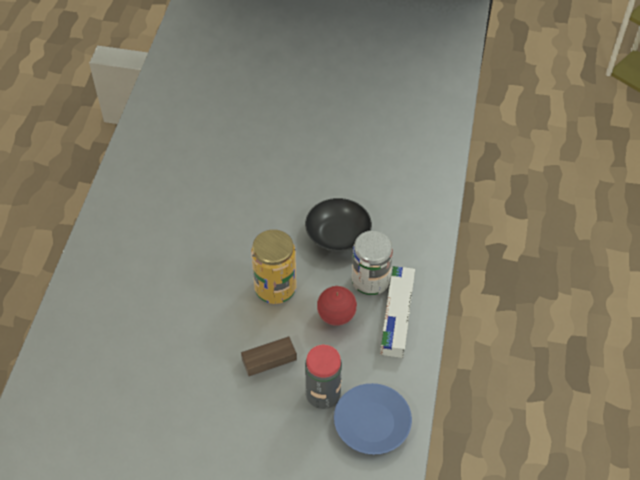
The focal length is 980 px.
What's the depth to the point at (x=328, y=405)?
approx. 1.91m

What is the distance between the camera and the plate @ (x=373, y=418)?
approx. 1.90m

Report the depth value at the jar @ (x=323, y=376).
approx. 1.82m

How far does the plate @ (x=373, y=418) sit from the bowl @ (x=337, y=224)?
approx. 0.48m

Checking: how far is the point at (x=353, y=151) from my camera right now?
approx. 2.32m

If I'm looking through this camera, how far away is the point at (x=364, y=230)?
approx. 2.16m

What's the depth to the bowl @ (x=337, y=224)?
approx. 2.19m

